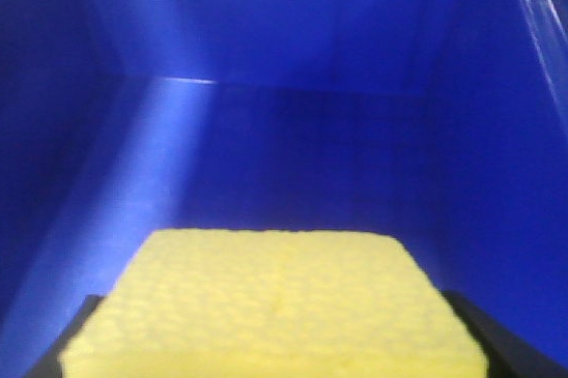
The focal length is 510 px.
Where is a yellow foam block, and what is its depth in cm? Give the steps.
Pixel: (271, 341)
Opposite edges: (69, 341), (478, 341)
Size in pixels = 478 - 69 = 409 px
Real size ≈ 6.0 cm
Depth = focal length · real size / size in pixels = 510 · 6.0 / 409 = 7.5 cm
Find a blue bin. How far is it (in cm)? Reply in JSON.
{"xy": [281, 144], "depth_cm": 44.7}
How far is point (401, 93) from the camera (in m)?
0.478
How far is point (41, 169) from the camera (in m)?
0.400
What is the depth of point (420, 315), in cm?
8.3
